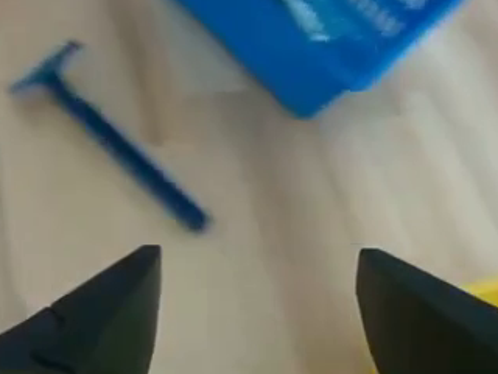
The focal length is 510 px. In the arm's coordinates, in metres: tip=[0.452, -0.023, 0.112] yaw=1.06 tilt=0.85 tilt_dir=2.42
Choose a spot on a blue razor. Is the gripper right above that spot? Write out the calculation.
Blue razor: pixel (109, 145)
Where the gripper would land: (183, 344)
Offset right in the image ≈ -0.040 m
Offset up in the image ≈ 0.089 m
Image right, in the arm's axes = (cos(yaw), sin(yaw)) = (cos(1.06), sin(1.06)) = (0.489, 0.872)
Image up, in the arm's axes = (-sin(yaw), cos(yaw)) = (-0.872, 0.489)
Move = offset right * image right + offset up * image up = -0.040 * (0.489, 0.872) + 0.089 * (-0.872, 0.489) = (-0.097, 0.009) m
Target = tip + move = (0.452, -0.023) + (-0.097, 0.009) = (0.355, -0.014) m
Distance to move = sqrt((-0.097)^2 + 0.009^2) = 0.097 m
Lined up (within 0.02 m)? 0.097 >= 0.02, so no
